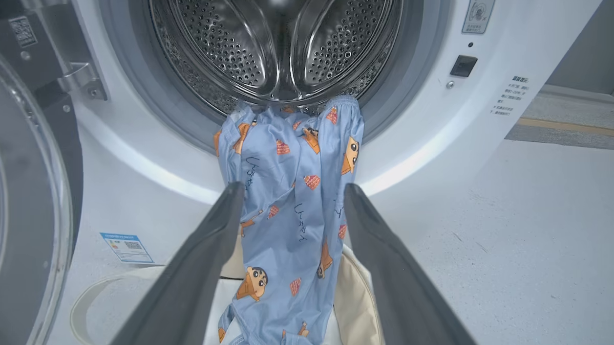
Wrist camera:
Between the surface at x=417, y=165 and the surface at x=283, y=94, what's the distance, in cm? 40.6 cm.
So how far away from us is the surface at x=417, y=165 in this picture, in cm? 34.9 cm.
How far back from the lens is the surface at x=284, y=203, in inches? 14.0 in.
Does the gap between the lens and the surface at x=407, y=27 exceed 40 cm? No.
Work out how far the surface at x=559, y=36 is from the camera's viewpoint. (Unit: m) 0.228 m.
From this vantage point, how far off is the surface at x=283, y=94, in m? 0.638 m.
